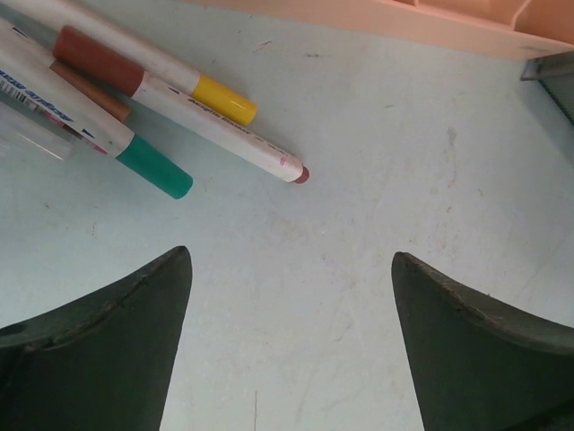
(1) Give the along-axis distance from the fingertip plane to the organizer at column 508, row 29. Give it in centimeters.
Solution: The fingertips would draw level with the organizer at column 508, row 29 after a forward move of 14.2 centimeters.
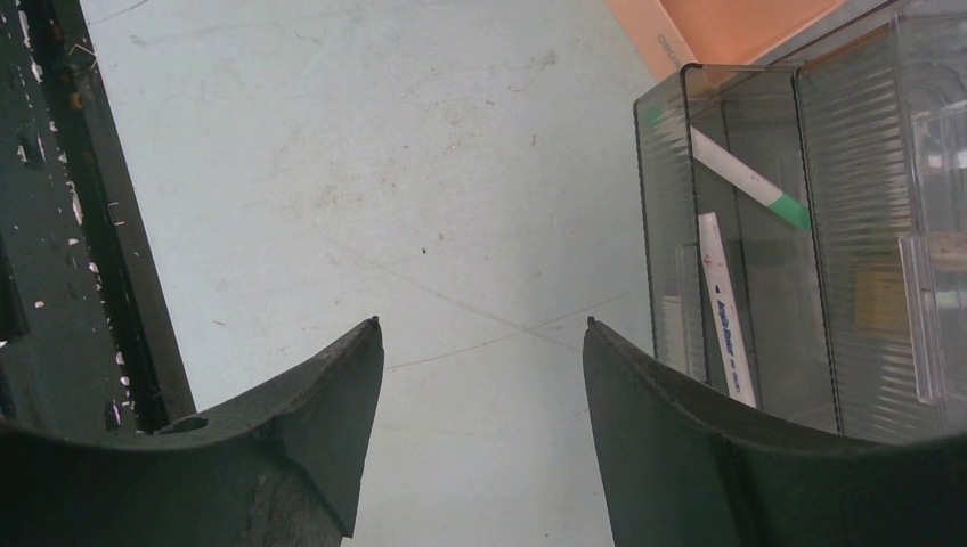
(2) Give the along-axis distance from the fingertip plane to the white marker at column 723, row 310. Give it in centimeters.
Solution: The fingertips would draw level with the white marker at column 723, row 310 after a forward move of 7.9 centimeters.
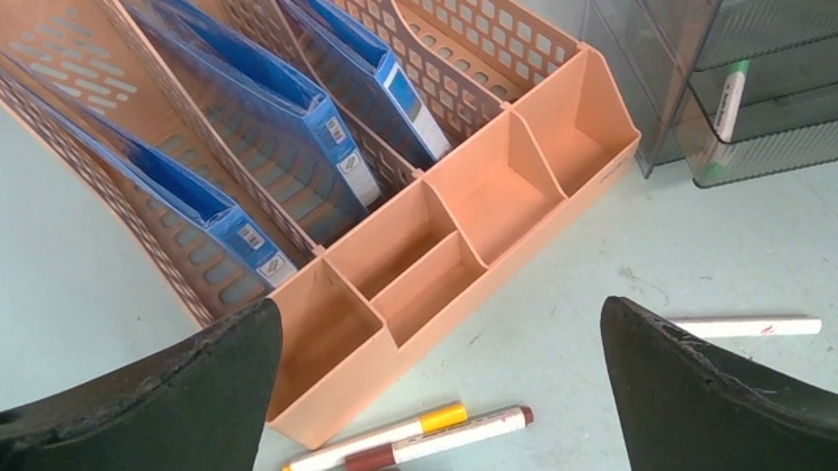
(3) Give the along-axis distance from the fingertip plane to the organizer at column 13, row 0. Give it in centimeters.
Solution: The fingertips would draw level with the organizer at column 13, row 0 after a forward move of 26.6 centimeters.
